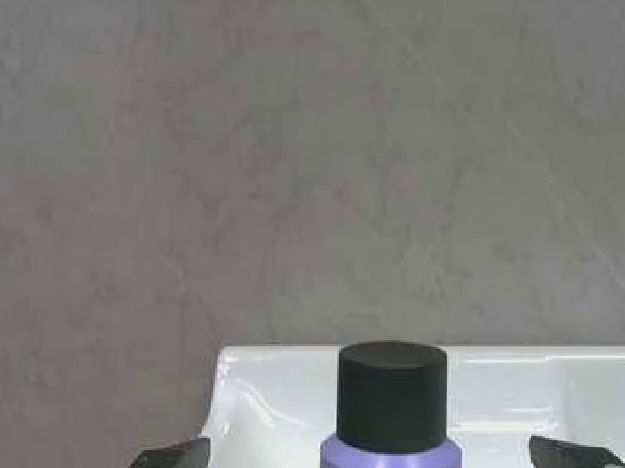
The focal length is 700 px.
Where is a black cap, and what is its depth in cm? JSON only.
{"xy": [393, 380], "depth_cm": 20.6}
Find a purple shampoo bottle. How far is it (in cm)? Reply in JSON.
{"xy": [389, 460], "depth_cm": 20.3}
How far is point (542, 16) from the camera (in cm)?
42.9
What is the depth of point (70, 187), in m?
0.448
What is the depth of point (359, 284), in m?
0.456
